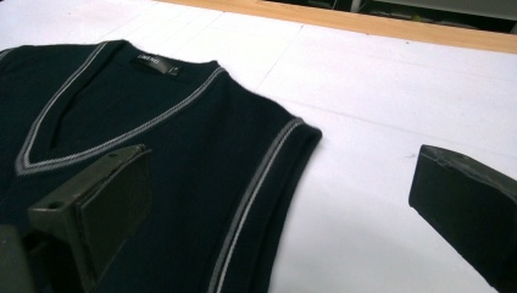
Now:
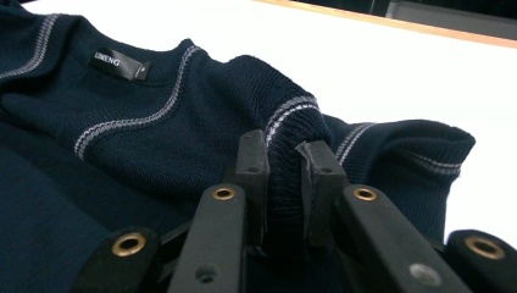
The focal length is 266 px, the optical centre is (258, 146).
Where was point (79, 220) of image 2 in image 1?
out of view
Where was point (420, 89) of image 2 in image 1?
[359, 118]
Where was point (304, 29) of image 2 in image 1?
[239, 43]
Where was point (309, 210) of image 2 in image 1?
on the gripper
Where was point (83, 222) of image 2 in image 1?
out of view
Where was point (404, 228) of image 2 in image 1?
on the gripper
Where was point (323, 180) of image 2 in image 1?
on the gripper
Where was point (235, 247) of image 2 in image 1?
on the gripper
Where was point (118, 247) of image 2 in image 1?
on the gripper
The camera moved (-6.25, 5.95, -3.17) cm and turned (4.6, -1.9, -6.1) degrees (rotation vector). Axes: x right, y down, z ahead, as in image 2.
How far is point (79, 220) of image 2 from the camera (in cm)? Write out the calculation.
Same point in image 1: out of view, so can't triangulate
Estimated depth ≈ 13.9 cm
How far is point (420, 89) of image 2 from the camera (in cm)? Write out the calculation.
Same point in image 1: (359, 118)
Lens distortion: small
Without the rotation = (359, 118) rotated by (-4.6, 1.9, 6.1) degrees = (370, 151)
Shift in y = 151 - 89 = 62 px
Pixels from centre = 151 - 146 = 5 px
Depth = (focal length × move down - pixels from centre × move ahead) / shift = (266 × 5.95 - 5 × (-3.17)) / 62 = (1582.7 - (-15.85)) / 62 = 1598.55 / 62 = 25.8 cm
